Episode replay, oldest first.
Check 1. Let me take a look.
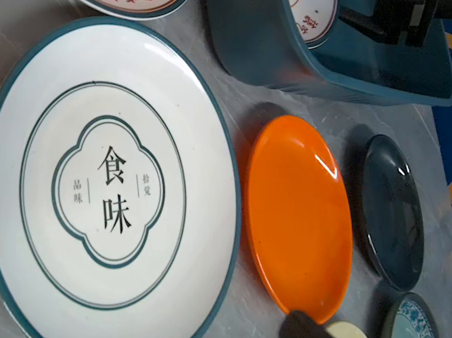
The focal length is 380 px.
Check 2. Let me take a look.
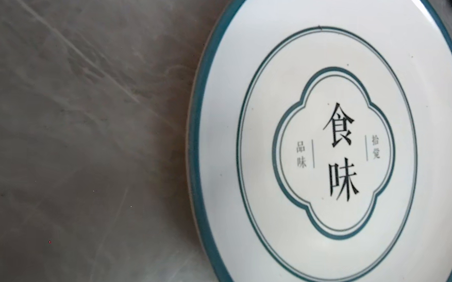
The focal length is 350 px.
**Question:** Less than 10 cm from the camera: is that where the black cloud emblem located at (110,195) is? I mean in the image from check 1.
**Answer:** Nope.

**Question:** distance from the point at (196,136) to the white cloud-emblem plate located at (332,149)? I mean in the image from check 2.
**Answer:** Roughly 8.1 cm.

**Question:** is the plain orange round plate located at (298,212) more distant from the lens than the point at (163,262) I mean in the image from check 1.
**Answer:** Yep.

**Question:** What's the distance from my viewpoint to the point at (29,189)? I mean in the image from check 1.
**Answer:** Its depth is about 17.7 cm.

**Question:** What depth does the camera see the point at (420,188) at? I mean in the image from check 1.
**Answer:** Estimated at 63.8 cm.

